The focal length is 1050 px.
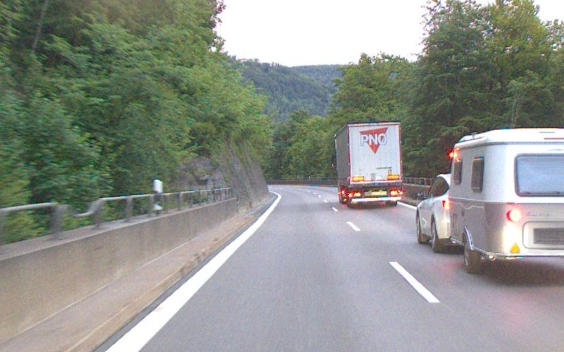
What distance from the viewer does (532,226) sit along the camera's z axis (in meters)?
14.2

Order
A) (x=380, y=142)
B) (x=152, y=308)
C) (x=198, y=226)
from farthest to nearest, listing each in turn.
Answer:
(x=380, y=142)
(x=198, y=226)
(x=152, y=308)

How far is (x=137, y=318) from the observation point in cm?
1183

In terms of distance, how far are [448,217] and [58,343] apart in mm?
12533

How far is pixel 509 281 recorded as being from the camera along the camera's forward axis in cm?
1443

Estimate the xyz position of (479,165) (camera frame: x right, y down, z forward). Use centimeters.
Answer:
(306, -14, 1612)

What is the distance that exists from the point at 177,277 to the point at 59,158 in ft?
55.2

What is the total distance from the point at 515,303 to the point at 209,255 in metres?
9.52

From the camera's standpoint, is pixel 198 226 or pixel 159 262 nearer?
pixel 159 262

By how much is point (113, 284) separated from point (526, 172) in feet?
19.1

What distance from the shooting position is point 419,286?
14.9 meters

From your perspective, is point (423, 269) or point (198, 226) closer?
point (423, 269)

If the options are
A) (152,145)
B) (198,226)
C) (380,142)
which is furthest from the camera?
(380,142)

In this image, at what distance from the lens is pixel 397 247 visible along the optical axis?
2330cm

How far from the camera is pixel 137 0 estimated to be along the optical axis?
46.1 m

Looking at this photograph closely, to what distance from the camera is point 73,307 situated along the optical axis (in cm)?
1176

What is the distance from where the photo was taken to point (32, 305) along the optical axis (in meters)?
10.1

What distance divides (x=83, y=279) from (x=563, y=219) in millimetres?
6461

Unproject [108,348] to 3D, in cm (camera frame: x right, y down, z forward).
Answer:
(-159, 151, 969)

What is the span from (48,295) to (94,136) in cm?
2486

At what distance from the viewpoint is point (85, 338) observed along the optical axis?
9320 millimetres

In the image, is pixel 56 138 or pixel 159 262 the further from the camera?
pixel 56 138

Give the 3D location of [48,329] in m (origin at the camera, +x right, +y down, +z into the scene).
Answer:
(-2.21, 1.38, 10.01)
